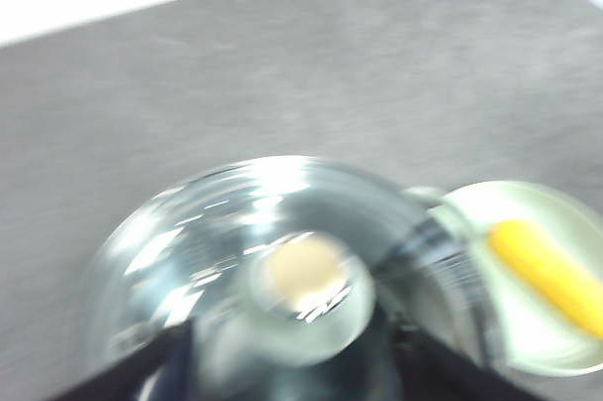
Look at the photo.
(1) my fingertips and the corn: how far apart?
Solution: 37.2 cm.
